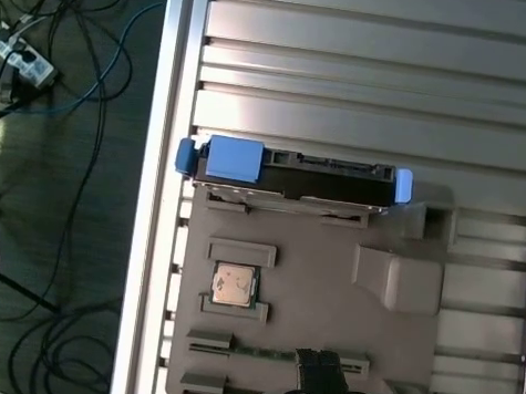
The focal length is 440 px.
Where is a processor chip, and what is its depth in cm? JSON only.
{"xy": [233, 283], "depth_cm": 35.7}
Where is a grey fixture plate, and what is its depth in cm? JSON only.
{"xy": [308, 263], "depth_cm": 36.7}
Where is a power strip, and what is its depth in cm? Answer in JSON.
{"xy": [14, 50], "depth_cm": 117.0}
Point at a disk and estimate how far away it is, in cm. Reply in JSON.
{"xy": [299, 177], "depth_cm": 22.2}
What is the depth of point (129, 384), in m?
0.367
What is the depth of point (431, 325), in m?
0.369
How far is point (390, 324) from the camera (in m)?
0.368
